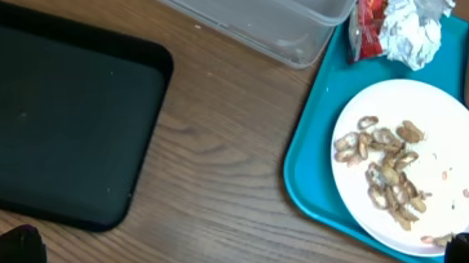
How far is the plate at x=454, y=170 from my fingertips (m)? Reply in plain English.
The fingertips are 0.423 m from the plate at x=454, y=170.
